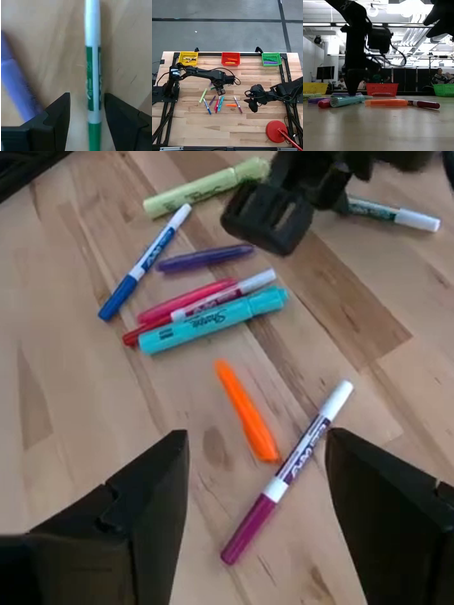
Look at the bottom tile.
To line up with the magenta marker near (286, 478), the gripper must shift right.
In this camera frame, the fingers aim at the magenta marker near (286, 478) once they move down.
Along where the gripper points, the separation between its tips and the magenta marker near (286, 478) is 0.124m.
